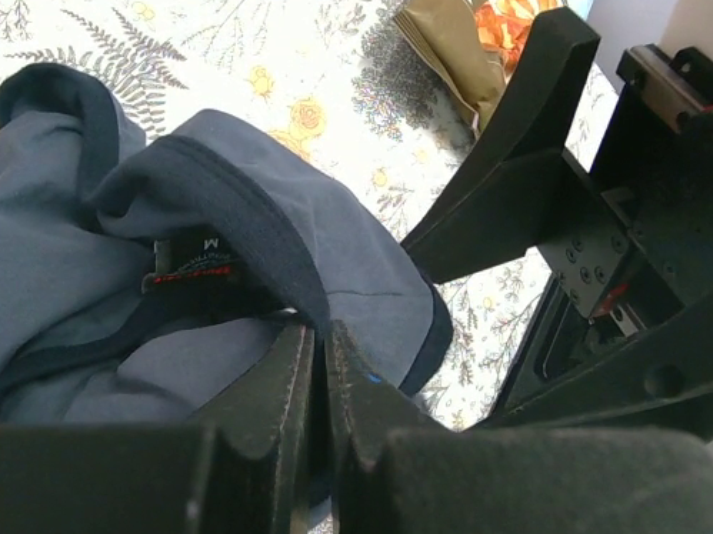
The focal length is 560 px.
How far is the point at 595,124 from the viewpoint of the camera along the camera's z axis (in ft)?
1.890

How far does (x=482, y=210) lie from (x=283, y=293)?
3.80 inches

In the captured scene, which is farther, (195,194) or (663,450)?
(195,194)

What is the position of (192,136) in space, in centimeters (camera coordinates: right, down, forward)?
(-4.7, -3.7, 15.8)

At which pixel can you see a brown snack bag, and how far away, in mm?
(487, 6), 428 mm

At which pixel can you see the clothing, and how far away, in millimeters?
(65,234), 178 millimeters

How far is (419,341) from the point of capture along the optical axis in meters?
0.165

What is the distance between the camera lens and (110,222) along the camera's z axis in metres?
0.172

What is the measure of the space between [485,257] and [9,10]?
273 millimetres

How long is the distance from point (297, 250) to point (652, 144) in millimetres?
115

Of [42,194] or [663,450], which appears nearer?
[663,450]

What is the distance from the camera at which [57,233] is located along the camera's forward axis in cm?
17.8

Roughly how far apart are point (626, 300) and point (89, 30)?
0.988ft

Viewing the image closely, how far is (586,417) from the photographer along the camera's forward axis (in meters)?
0.155

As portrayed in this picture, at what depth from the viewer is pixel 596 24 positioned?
0.599 meters

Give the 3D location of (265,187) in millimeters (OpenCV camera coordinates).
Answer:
(-25, -21, 150)

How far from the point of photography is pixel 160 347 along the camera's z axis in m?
0.169

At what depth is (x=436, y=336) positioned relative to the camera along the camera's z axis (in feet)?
0.556

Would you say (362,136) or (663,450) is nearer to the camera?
(663,450)
